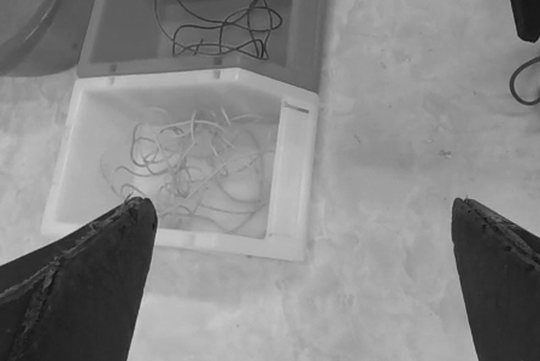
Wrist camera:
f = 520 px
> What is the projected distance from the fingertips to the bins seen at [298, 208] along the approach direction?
11.5 cm.
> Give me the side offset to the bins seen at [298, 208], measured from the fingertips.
My estimate is 0.2 cm to the left.
